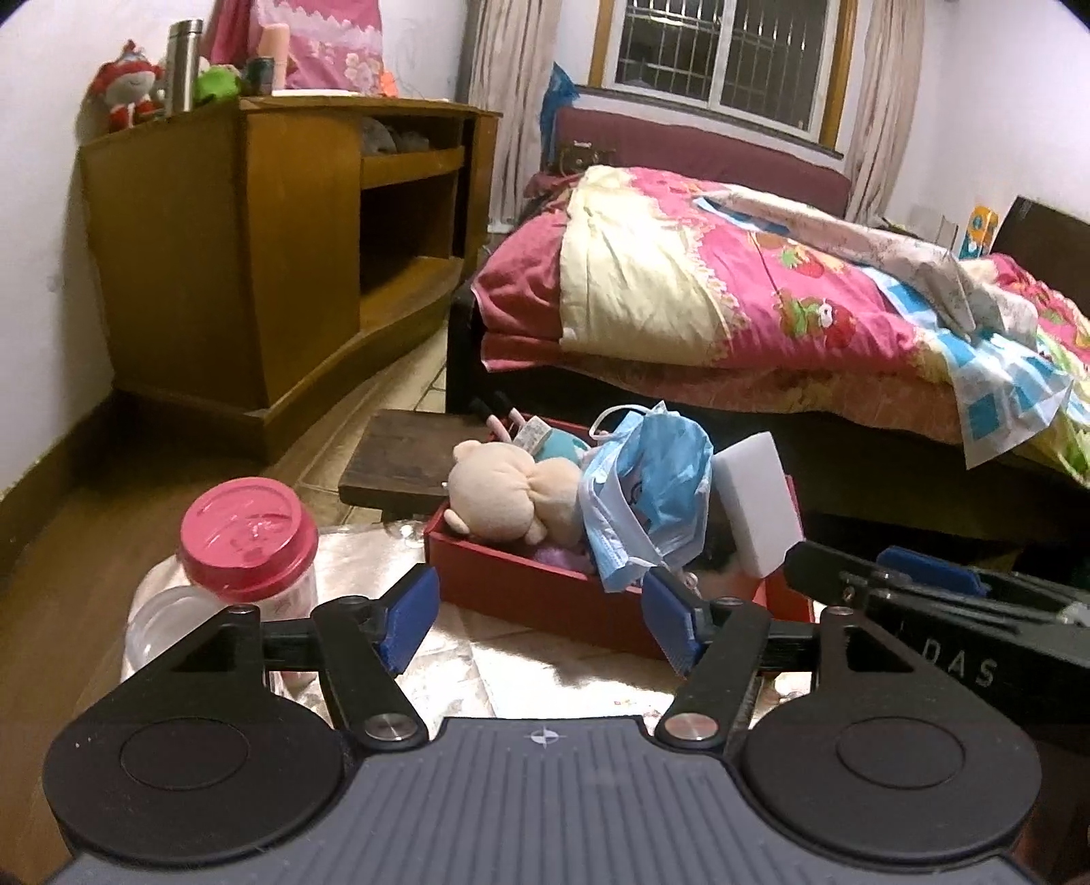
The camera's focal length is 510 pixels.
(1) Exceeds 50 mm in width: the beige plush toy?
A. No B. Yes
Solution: B.
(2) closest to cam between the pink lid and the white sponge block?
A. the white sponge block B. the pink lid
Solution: B.
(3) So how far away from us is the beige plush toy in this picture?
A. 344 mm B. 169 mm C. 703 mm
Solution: A.
